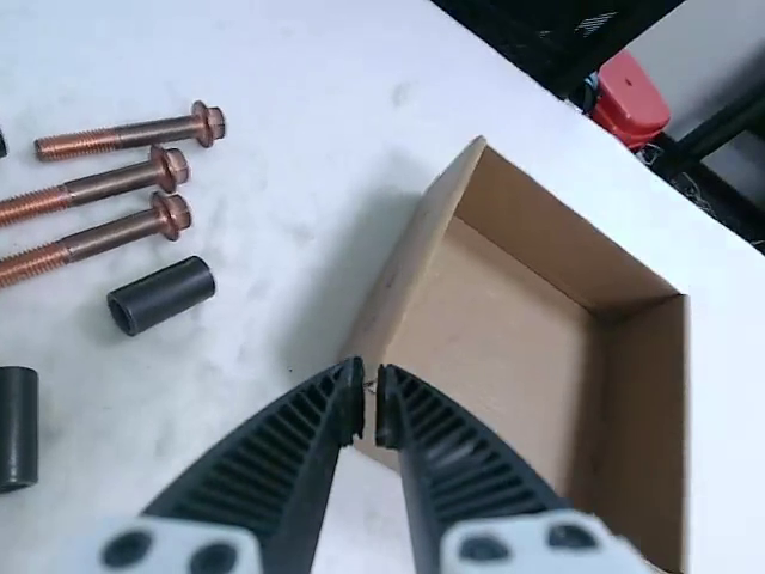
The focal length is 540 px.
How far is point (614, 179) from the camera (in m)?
0.488
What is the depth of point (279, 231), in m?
0.285
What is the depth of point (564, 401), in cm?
35.4
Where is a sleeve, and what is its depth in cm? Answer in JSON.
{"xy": [163, 294], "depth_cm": 22.2}
